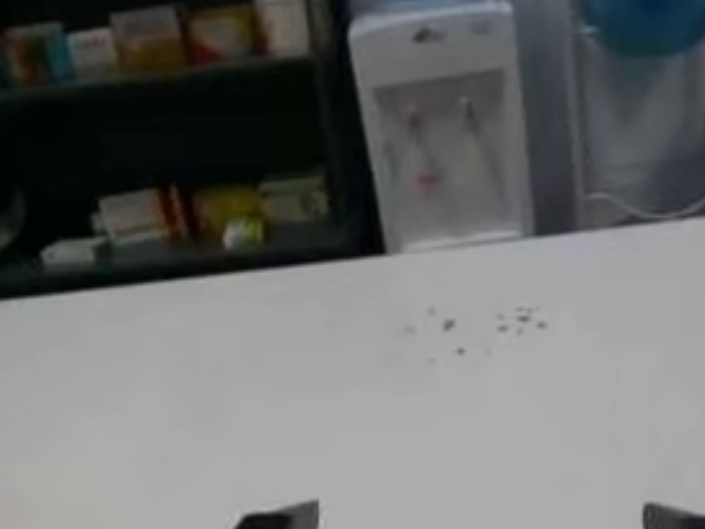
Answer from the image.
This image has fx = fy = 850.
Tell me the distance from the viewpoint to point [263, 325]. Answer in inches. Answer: Estimated at 27.4 inches.
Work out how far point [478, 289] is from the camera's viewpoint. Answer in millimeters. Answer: It's roughly 679 millimeters from the lens.
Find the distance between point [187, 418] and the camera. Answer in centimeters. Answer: Around 58.1 centimeters.
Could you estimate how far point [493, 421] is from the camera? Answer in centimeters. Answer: Approximately 50.3 centimeters.
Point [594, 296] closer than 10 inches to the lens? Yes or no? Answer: no
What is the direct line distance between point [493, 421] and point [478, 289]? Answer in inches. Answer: approx 7.6 inches
